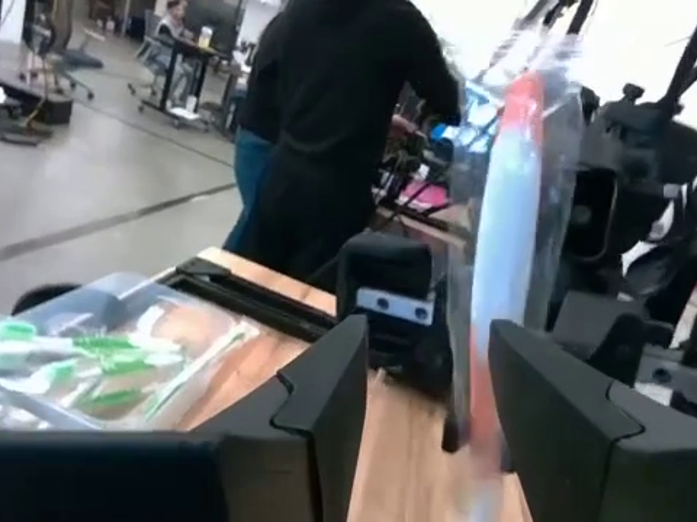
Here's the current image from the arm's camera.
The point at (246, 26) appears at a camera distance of 5.15 m.
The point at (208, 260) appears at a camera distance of 0.77 m.
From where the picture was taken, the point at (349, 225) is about 1.47 m away.
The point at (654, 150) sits 0.21 m from the camera.
